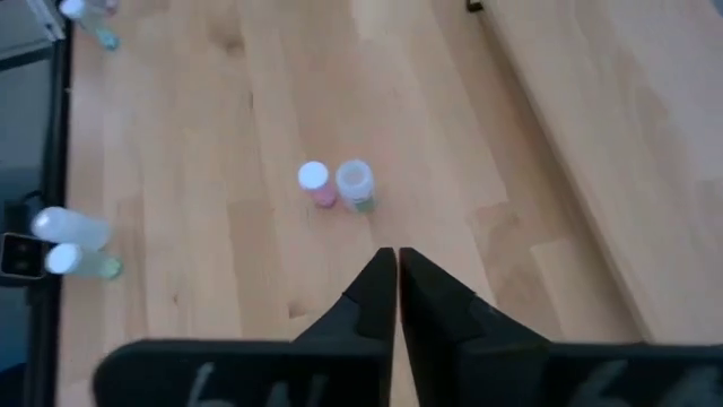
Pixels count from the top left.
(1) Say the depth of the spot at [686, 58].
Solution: Estimated at 0.335 meters.
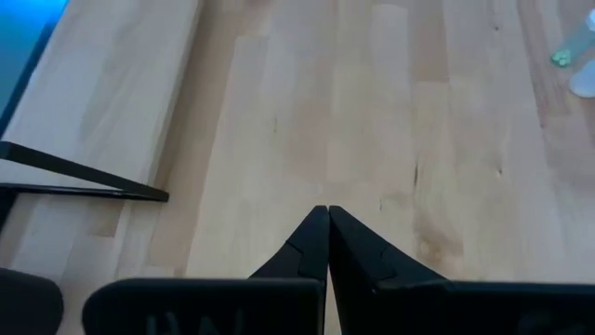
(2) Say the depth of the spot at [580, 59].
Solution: Estimated at 0.361 meters.
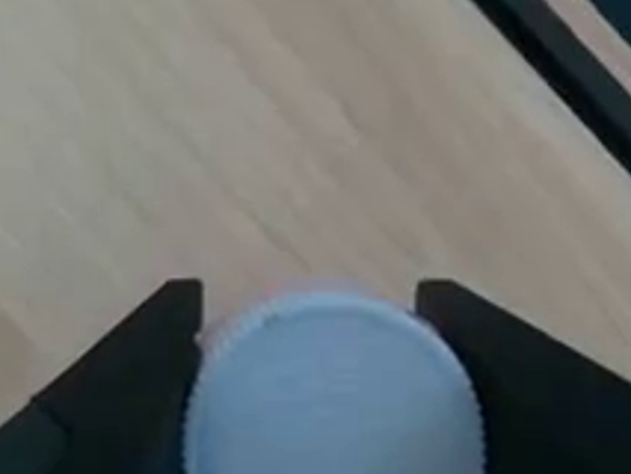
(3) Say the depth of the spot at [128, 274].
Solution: Estimated at 0.154 meters.
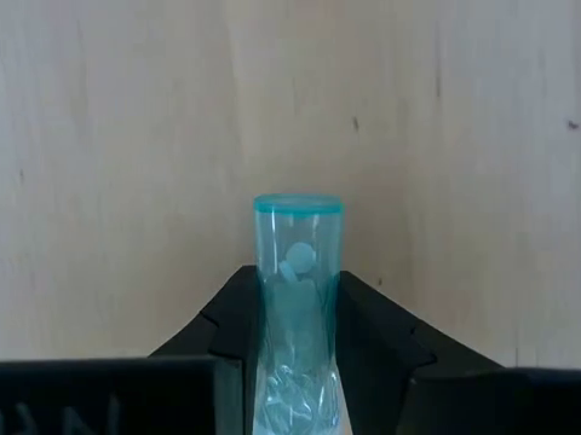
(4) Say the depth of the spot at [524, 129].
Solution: Estimated at 0.111 meters.
